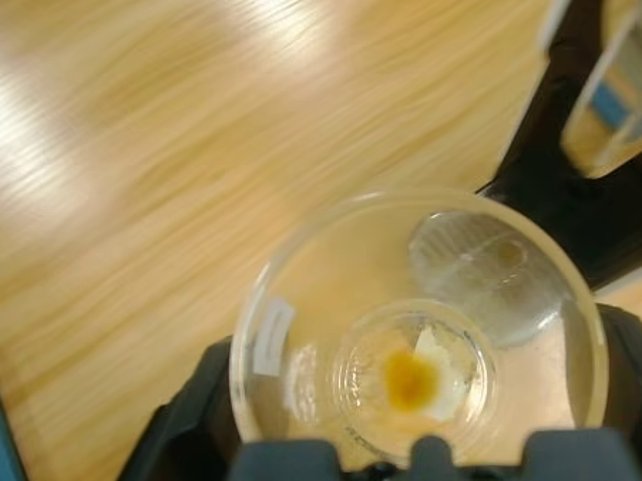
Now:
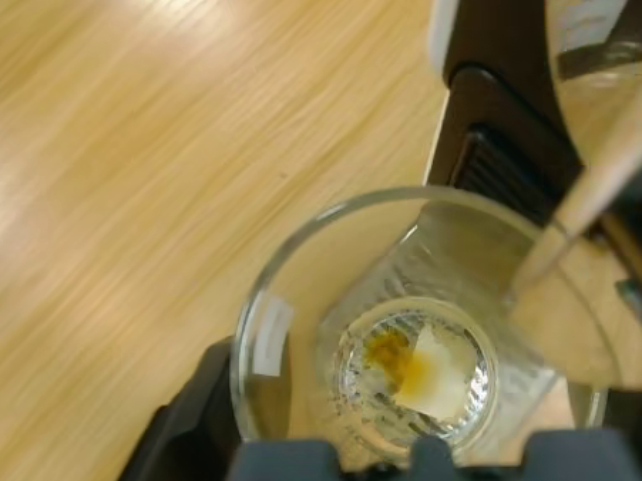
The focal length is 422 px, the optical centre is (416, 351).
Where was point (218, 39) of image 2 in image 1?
[369, 44]
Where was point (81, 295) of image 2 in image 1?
[245, 195]
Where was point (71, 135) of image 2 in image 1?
[258, 89]
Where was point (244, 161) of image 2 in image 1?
[372, 126]
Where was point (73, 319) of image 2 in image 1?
[235, 210]
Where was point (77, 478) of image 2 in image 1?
[214, 319]
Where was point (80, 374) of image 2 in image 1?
[232, 248]
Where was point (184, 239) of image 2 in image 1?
[322, 171]
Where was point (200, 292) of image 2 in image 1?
[325, 208]
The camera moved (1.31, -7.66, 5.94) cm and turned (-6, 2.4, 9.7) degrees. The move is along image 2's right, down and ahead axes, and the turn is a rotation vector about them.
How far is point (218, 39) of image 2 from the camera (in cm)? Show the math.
Same point in image 1: (369, 44)
Lens distortion: small
Corrected for the turn = (369, 44) rotated by (6, -2.4, -9.7) degrees = (286, -17)
Parallax in x = 286 - 218 = 68 px
Pixels from centre = 286 - 416 = -130 px
Depth = (focal length * move right - pixels from centre * move ahead) / parallax = (422 * 1.31 - (-130) * 5.94) / 68 = (552.82 - (-772.2)) / 68 = 1325.02 / 68 = 19.5 cm
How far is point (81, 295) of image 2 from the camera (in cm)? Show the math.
Same point in image 1: (245, 195)
Lens distortion: small
Corrected for the turn = (245, 195) rotated by (6, -2.4, -9.7) degrees = (187, 174)
Parallax in y = 174 - 295 = -121 px
Pixels from centre = 174 - 351 = -177 px
Depth = (focal length * move down - pixels from centre * move ahead) / parallax = (422 * (-7.66) - (-177) * 5.94) / (-121) = (-3232.52 - (-1051.38)) / (-121) = -2181.14 / (-121) = 18.0 cm
